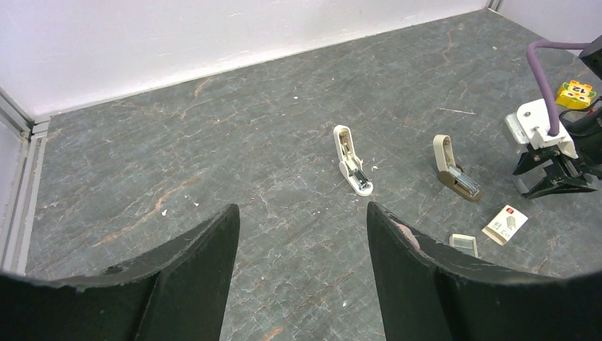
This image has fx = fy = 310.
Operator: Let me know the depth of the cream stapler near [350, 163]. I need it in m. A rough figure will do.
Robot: 0.48 metres
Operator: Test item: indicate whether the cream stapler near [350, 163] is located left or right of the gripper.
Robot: right
